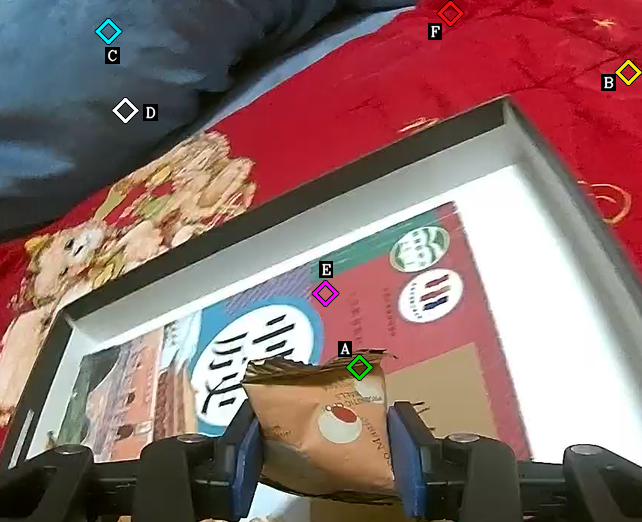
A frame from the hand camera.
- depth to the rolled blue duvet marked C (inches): 22.6
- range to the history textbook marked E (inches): 11.0
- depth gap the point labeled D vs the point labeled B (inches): 13.0
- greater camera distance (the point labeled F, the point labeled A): point labeled F
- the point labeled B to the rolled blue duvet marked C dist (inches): 21.1
